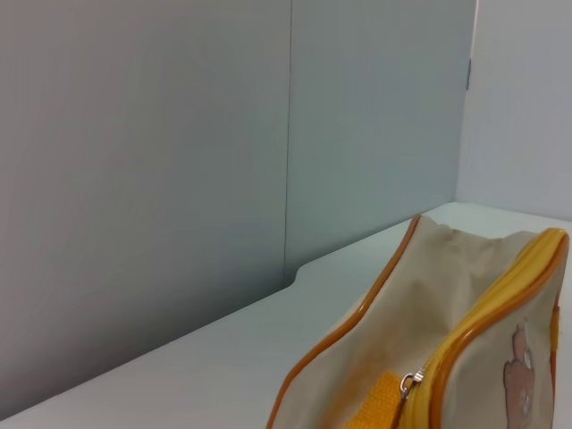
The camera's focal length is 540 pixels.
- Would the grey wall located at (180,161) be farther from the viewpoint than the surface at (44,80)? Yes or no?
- Yes
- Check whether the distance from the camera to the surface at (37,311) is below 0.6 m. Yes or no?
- Yes
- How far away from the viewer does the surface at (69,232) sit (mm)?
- Maybe 363 mm.
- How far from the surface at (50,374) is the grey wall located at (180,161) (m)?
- Best guess: 0.176 m.
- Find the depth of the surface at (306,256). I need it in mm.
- Its depth is about 578 mm.
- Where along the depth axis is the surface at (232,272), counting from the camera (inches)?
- About 19.4 in from the camera.
